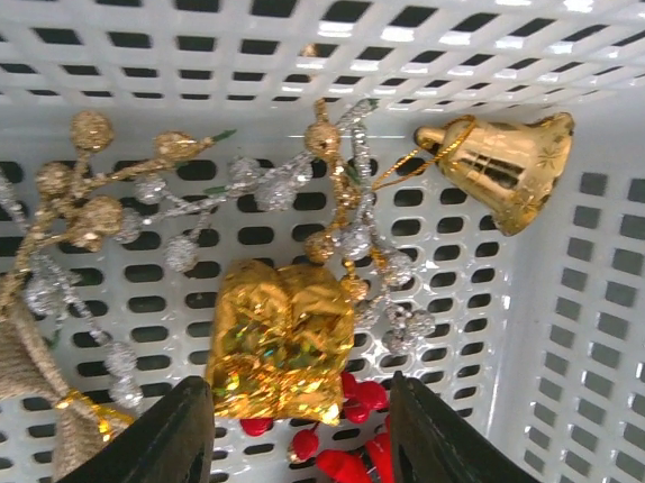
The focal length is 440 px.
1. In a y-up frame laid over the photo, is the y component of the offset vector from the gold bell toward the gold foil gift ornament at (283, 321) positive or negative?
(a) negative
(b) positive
a
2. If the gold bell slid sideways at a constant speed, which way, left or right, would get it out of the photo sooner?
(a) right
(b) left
a
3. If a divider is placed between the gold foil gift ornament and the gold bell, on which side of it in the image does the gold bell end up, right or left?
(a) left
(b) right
b
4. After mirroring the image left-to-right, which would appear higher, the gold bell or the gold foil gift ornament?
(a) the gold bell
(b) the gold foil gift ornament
a
